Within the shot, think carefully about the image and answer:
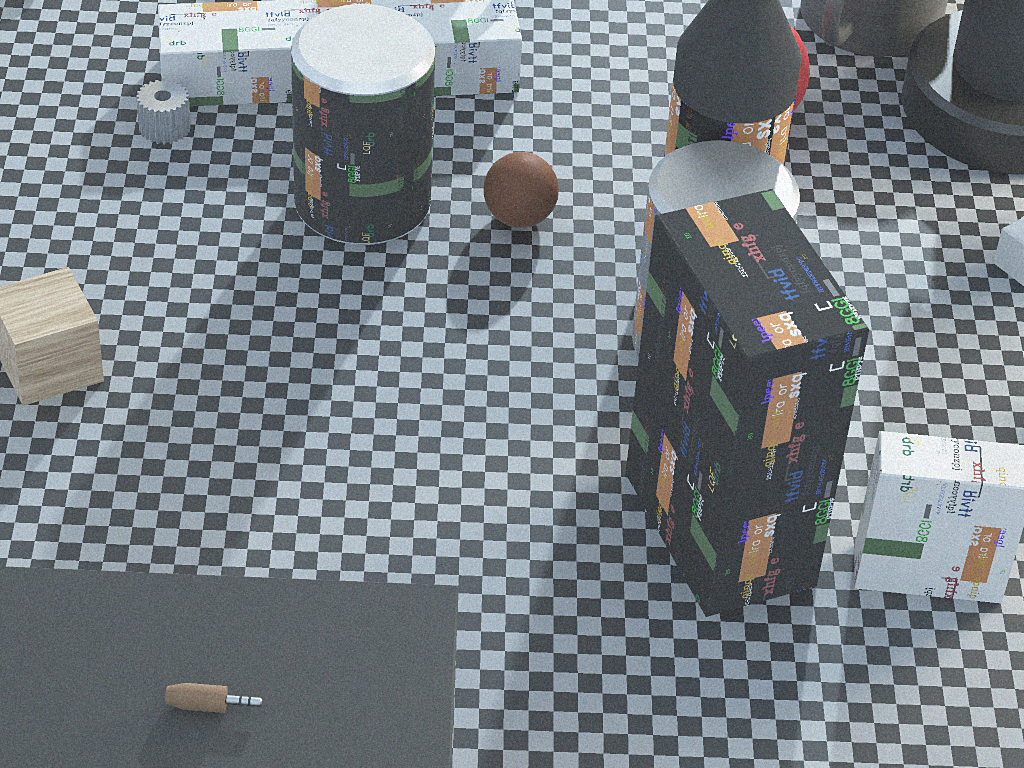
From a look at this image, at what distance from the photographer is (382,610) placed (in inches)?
39.44

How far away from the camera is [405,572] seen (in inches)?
46.26

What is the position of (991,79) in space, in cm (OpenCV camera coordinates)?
(26.7, -16.9, 138.7)

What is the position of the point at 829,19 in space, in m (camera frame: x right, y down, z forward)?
(0.181, -0.207, 1.419)

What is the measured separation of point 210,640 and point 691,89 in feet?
1.337

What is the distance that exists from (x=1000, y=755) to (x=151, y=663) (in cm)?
38.9

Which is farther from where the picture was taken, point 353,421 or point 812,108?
point 812,108

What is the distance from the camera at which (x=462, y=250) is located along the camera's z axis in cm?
133.5

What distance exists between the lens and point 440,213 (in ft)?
4.448

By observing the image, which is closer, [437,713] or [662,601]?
[437,713]

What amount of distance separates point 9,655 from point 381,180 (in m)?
0.407

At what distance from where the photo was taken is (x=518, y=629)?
1.154 metres

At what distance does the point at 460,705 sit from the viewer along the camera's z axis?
44.15 inches

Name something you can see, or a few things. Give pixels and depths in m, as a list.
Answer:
- gear (163,111): 1.370 m
- can (362,123): 1.270 m

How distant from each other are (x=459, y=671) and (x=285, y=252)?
0.295 metres

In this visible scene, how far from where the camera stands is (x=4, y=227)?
133.2 cm

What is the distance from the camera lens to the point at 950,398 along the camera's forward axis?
1273 millimetres

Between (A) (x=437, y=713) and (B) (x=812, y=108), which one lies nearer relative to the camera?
(A) (x=437, y=713)
